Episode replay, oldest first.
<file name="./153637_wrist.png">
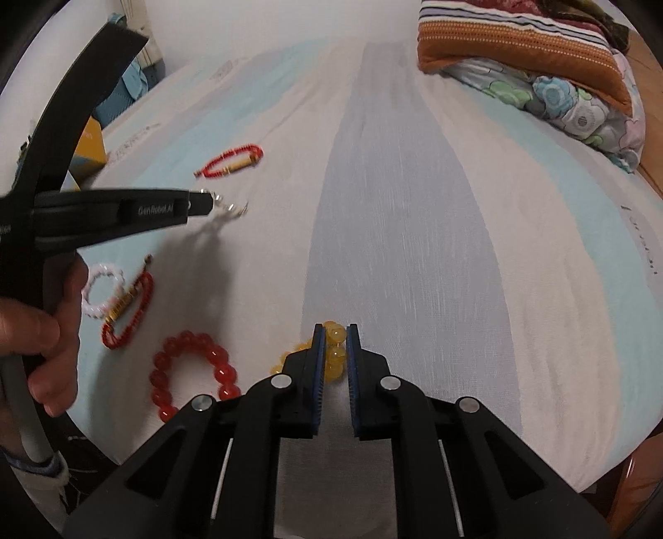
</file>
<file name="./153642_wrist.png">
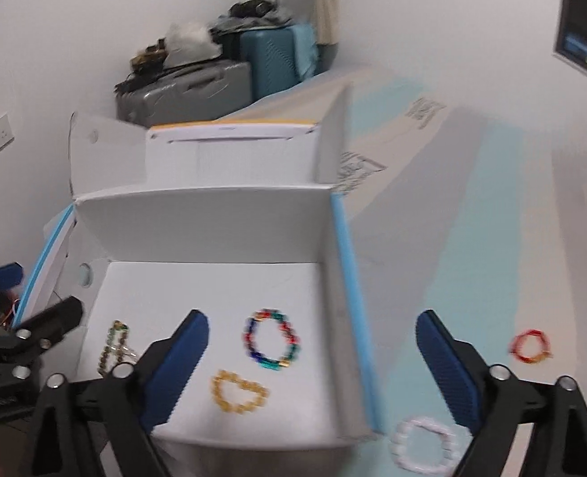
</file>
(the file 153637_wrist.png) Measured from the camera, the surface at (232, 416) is 2.4 inches away.
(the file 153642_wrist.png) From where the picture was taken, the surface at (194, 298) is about 12.7 inches away.
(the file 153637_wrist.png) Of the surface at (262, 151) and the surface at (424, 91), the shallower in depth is the surface at (262, 151).
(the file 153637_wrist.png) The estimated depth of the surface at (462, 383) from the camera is 5.2 inches.
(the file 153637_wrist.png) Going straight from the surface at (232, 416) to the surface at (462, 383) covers 5.1 inches.
